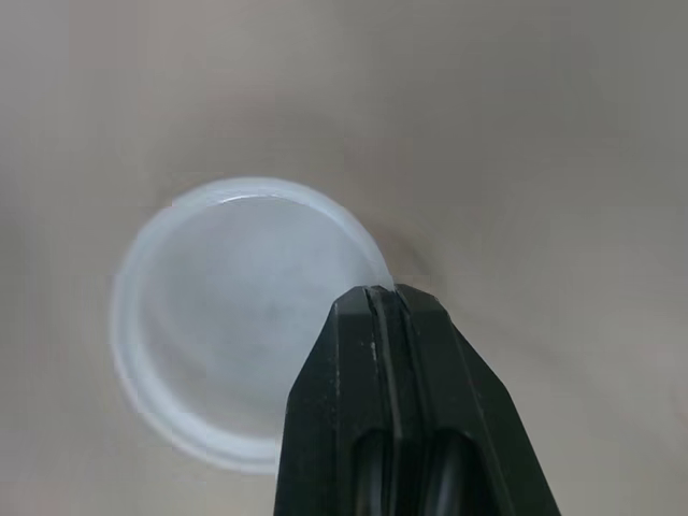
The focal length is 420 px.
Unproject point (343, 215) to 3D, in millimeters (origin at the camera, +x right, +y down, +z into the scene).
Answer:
(-1, -12, 110)

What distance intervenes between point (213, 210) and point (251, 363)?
41 mm

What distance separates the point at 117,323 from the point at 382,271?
0.229ft

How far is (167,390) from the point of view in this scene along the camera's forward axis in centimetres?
10.6

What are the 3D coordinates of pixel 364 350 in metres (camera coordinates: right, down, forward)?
(0.003, 0.014, 0.066)

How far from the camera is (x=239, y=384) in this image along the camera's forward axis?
0.356ft

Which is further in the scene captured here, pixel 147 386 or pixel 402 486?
pixel 147 386

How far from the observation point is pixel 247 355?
10.9 cm

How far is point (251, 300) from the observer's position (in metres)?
0.109

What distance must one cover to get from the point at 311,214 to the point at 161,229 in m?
0.038

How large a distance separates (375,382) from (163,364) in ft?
0.226

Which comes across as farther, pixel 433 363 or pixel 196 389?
pixel 196 389

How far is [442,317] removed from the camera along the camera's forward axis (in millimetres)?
73

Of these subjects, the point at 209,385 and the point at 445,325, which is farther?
the point at 209,385

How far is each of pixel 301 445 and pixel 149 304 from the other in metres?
0.068

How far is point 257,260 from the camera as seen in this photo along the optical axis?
107 mm

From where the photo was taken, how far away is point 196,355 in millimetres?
108

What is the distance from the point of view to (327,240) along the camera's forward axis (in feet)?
0.350

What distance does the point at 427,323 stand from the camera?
0.071 m

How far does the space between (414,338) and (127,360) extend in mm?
78

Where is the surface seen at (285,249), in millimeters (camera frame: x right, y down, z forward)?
(-15, -3, 107)
